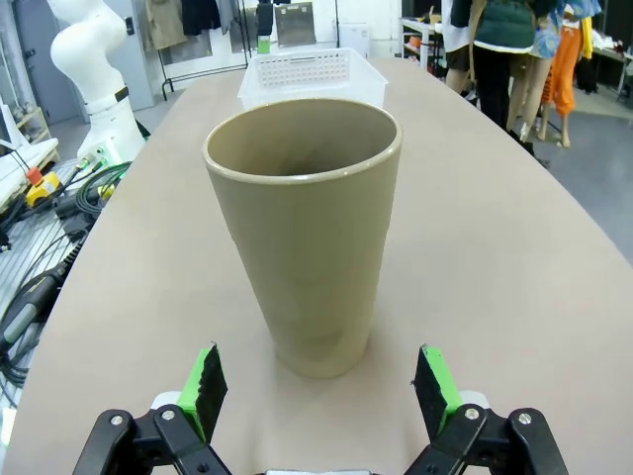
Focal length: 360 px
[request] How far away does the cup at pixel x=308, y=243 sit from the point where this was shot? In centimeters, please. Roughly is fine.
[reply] approx. 14 centimeters
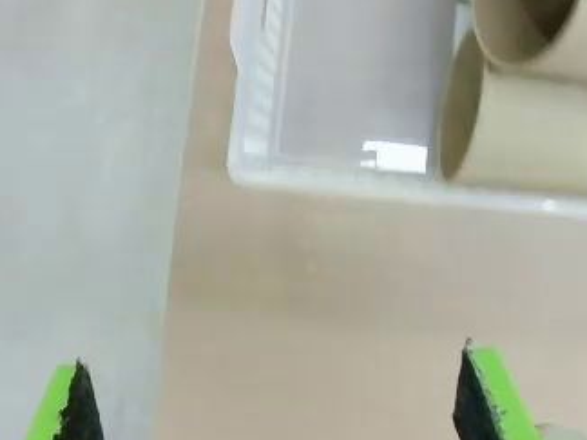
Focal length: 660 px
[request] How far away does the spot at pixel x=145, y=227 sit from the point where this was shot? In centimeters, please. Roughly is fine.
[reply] approx. 131 centimeters
